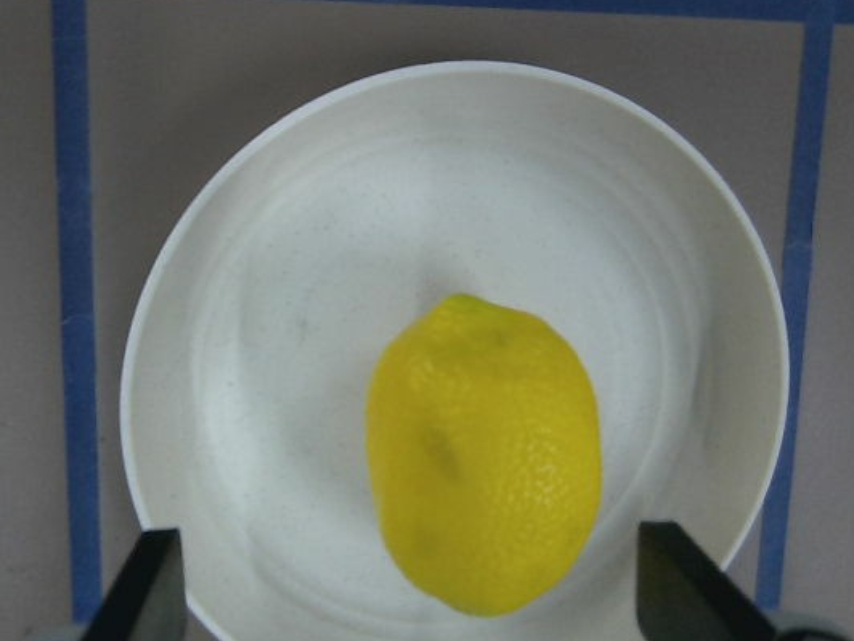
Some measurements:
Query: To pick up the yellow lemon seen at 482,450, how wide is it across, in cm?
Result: 6.0cm
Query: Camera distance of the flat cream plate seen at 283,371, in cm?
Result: 23.4cm
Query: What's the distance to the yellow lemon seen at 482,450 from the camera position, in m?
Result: 0.178m
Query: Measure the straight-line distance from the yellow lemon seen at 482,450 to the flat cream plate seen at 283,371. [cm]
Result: 7.7cm
